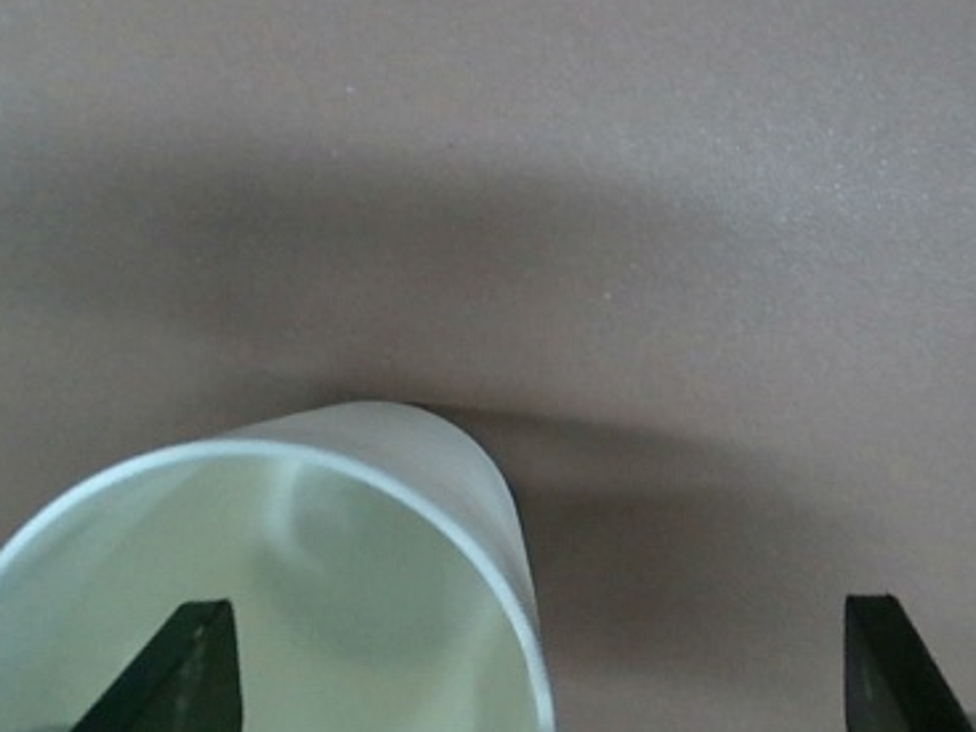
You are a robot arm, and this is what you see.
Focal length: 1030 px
What's the forward offset of the white cup from the fingertips along the tool axis?
Options: 0.5 inches | 0.8 inches | 1.6 inches | 0.3 inches
1.6 inches
Exercise: find the lateral displacement from the fingertips to the white cup.
Options: 1.5 inches to the right | 1.5 inches to the left
1.5 inches to the left
